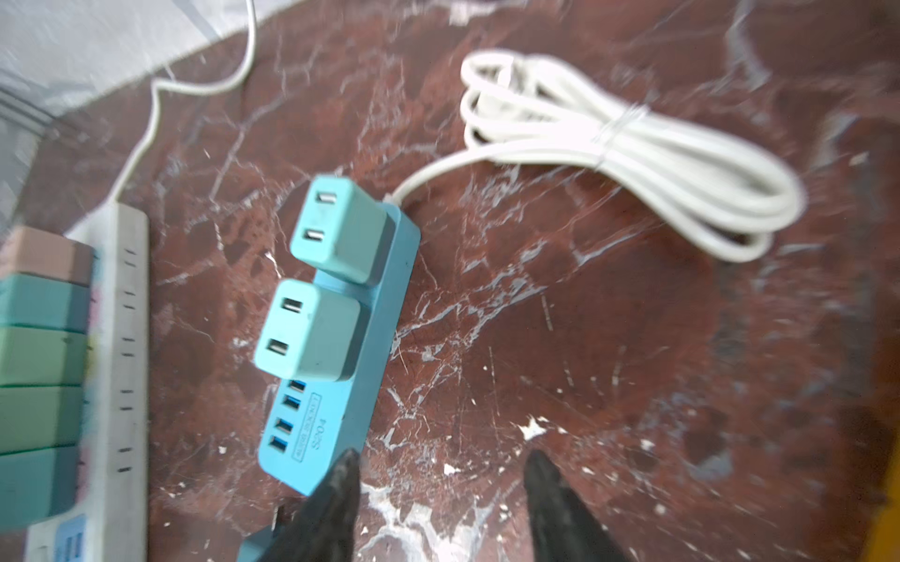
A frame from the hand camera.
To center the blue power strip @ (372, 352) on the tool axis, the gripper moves 4.1 centimeters to the left and 3.1 centimeters down.
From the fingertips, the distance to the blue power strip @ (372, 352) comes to 10.2 centimeters.
